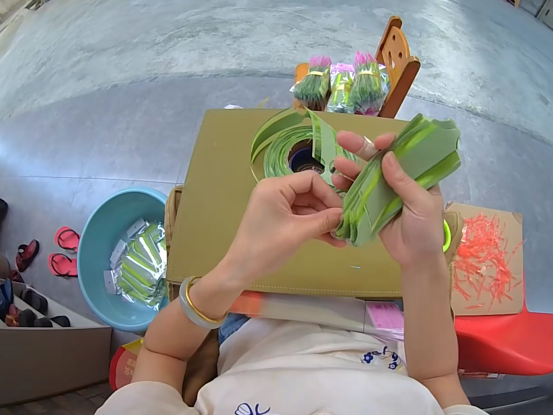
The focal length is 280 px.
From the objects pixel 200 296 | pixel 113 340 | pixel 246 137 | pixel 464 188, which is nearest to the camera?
pixel 200 296

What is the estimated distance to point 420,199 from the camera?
0.660 feet

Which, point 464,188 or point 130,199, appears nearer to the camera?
point 130,199

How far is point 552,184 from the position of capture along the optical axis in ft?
2.985

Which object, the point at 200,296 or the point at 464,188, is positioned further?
the point at 464,188

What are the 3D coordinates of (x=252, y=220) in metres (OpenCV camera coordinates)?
(-0.019, 0.010, 0.220)

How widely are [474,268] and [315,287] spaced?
18.32 inches

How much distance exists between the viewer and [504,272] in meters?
0.533

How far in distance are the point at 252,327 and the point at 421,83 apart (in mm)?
1425

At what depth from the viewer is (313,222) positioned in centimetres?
22.2

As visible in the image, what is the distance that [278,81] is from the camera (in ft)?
4.002

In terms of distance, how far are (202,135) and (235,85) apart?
0.844m

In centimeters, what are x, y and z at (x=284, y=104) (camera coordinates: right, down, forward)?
(3.1, -45.5, 115.3)

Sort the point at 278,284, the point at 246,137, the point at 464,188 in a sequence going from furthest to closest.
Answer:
the point at 464,188, the point at 246,137, the point at 278,284

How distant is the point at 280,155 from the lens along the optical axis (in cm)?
41.5

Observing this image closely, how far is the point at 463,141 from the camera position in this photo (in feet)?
3.410

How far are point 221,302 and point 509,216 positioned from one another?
775 mm

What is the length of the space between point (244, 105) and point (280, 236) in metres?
1.063

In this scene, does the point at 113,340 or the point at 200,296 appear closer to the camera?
the point at 200,296

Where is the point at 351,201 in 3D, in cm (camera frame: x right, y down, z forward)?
(5.8, -0.5, 20.7)

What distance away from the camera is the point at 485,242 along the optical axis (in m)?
0.560

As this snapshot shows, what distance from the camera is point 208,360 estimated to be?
38.5 centimetres

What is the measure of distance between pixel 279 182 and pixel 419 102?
48.53 inches
